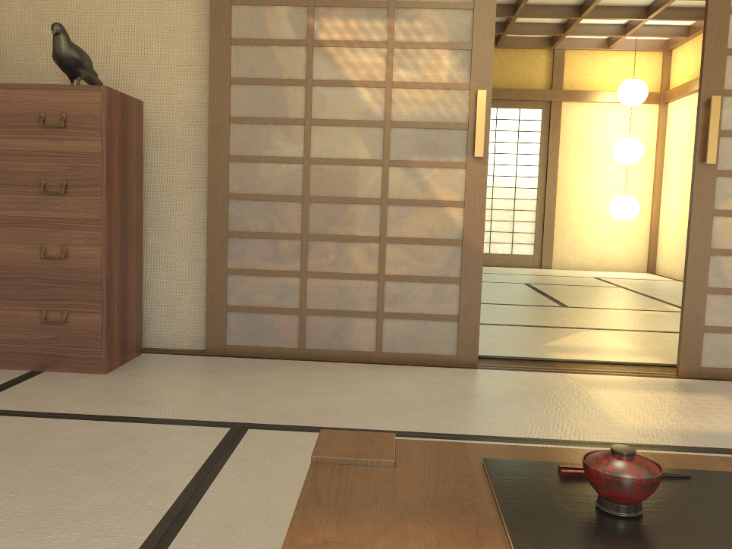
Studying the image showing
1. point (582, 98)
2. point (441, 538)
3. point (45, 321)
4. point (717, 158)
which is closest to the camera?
point (441, 538)

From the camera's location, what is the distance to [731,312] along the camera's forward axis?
315 cm

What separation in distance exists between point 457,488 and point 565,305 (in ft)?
15.7

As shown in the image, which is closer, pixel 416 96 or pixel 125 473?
pixel 125 473

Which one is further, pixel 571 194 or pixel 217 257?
pixel 571 194

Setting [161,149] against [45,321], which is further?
[161,149]

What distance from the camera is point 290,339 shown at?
326 centimetres

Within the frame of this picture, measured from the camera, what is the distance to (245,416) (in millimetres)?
2330

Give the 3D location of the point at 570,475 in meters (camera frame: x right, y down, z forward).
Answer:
(0.30, 0.30, 1.01)

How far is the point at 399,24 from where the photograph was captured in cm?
309

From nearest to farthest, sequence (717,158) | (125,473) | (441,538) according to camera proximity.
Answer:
(441,538) < (125,473) < (717,158)

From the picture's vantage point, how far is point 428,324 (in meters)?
3.22

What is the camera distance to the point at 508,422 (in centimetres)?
237

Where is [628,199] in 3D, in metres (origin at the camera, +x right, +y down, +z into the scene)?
(3.24, -0.92, 8.34)

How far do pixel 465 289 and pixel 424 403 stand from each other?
791 mm

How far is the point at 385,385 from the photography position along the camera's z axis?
9.22 feet

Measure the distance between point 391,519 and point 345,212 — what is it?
7.89 feet

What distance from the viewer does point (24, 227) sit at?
9.09ft

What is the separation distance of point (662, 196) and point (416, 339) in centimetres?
683

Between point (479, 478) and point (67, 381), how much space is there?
2165 mm

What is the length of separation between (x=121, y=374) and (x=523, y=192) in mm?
7150

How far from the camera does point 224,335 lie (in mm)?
3264

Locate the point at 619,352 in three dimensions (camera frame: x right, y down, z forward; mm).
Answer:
(1378, 423, 3679)
